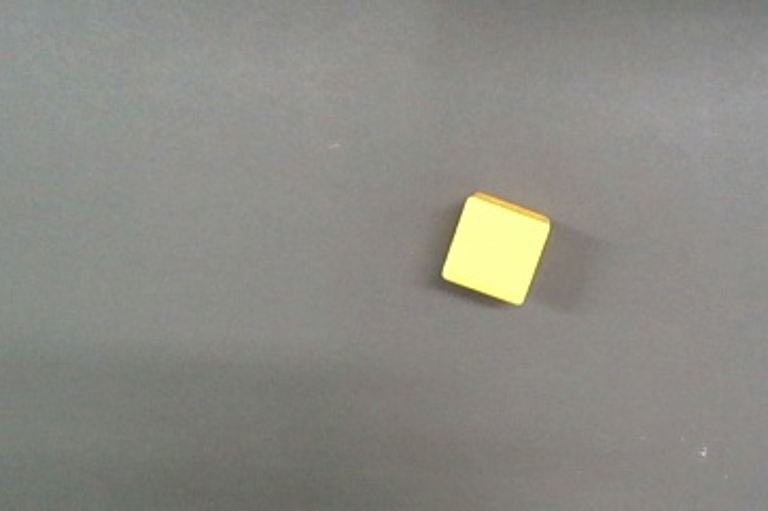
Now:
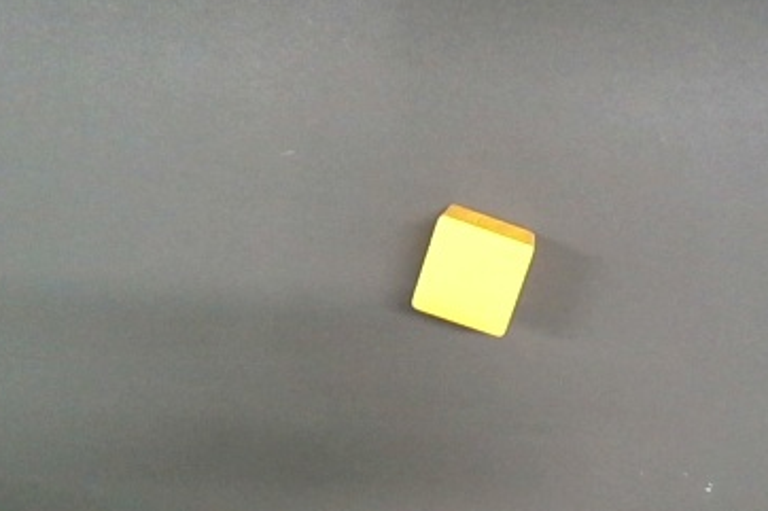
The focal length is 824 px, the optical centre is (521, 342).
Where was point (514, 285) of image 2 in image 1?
[532, 259]
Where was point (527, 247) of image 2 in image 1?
[543, 229]
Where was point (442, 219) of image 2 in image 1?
[469, 202]
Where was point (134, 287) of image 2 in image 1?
[193, 264]
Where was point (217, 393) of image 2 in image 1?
[263, 360]
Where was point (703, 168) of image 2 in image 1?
[698, 162]
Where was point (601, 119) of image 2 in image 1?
[609, 119]
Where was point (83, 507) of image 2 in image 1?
[137, 465]
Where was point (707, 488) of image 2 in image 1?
[702, 452]
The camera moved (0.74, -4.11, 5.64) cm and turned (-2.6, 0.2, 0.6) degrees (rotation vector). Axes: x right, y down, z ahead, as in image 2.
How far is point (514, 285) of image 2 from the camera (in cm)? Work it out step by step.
Match in image 1: (532, 259)
Lens distortion: small
With the camera's turn undone = (532, 259) rotated by (2.6, -0.2, -0.6) degrees = (528, 221)
Parallax in y = 221 - 285 = -64 px
Pixels from centre = 221 - 342 = -121 px
Depth = (focal length * move down - pixels from centre * move ahead) / parallax = (824 * (-4.11) - (-121) * 5.64) / (-64) = (-3386.64 - (-682.44)) / (-64) = -2704.2 / (-64) = 42.3 cm
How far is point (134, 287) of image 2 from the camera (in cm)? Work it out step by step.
Match in image 1: (193, 264)
Lens distortion: small
With the camera's turn undone = (193, 264) rotated by (2.6, -0.2, -0.6) degrees = (187, 229)
Parallax in y = 229 - 287 = -58 px
Pixels from centre = 229 - 342 = -113 px
Depth = (focal length * move down - pixels from centre * move ahead) / parallax = (824 * (-4.11) - (-113) * 5.64) / (-58) = (-3386.64 - (-637.32)) / (-58) = -2749.32 / (-58) = 47.4 cm
